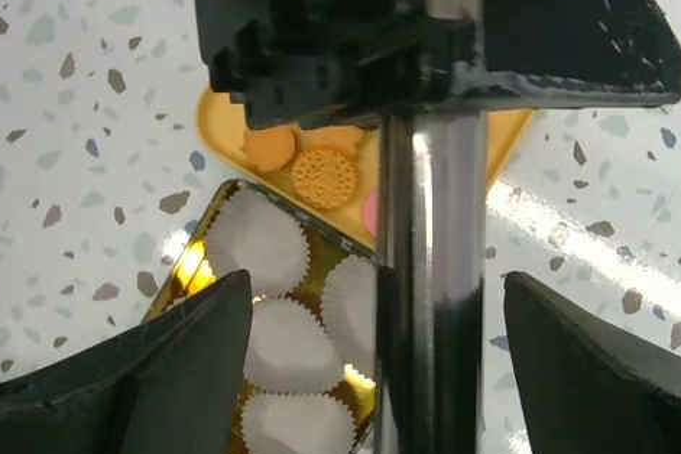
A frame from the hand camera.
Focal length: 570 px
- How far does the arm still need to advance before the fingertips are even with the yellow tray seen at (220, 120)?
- roughly 251 mm
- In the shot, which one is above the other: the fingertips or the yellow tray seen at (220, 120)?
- the yellow tray seen at (220, 120)
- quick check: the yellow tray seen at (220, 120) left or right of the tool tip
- left
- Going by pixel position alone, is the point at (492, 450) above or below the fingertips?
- below
